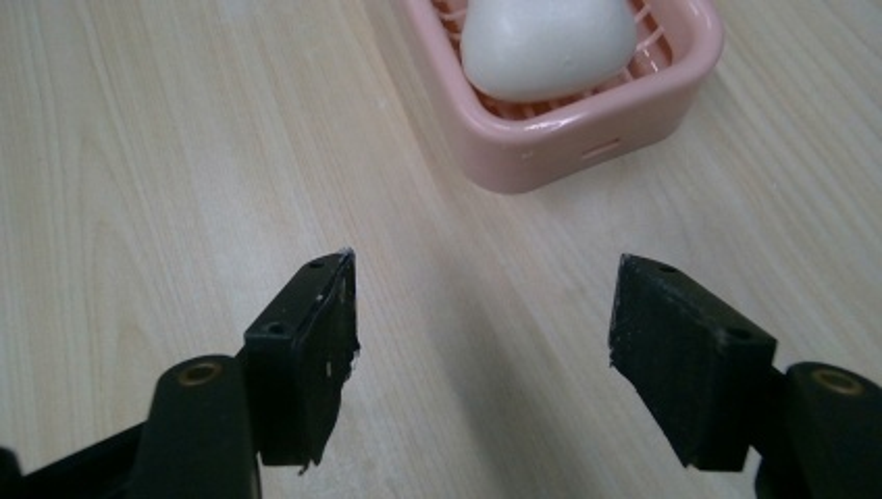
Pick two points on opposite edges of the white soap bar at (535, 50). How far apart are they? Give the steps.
Real size ≈ 4.9 cm
Edge pixels: (462, 50), (633, 50)
Size in the image = 633 - 462 = 171 px
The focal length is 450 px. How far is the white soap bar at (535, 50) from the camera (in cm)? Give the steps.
Depth = focal length × real size / size in the image = 450 × 4.9 / 171 = 12.9 cm
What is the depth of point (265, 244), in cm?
16.5
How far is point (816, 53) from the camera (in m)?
0.17
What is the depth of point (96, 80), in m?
0.20
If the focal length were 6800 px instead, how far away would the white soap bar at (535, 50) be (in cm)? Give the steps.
Depth = focal length × real size / size in the image = 6800 × 4.9 / 171 = 194.9 cm
